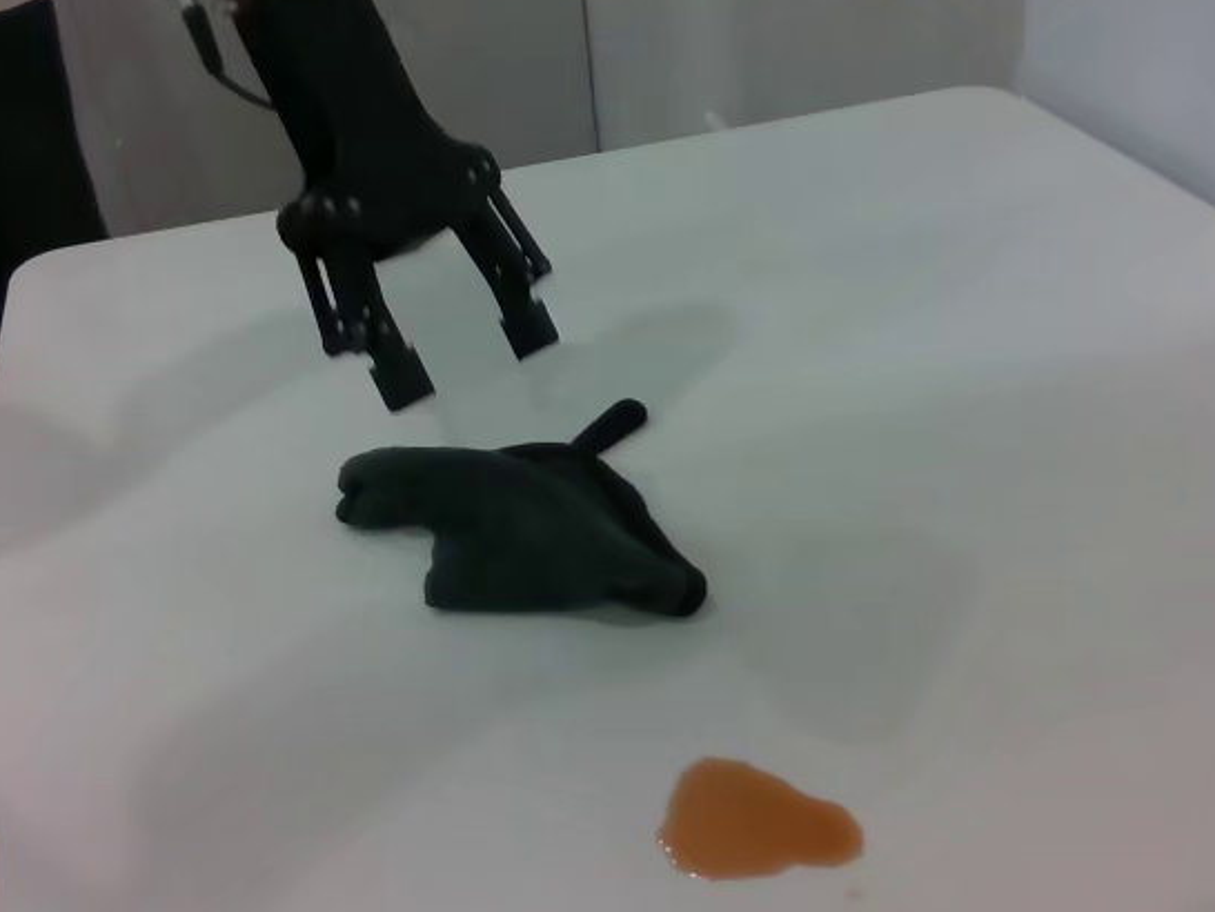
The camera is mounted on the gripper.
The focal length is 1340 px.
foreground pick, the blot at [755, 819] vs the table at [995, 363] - The blot.
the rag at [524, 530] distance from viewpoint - 448 millimetres.
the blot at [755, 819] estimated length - 53 millimetres.
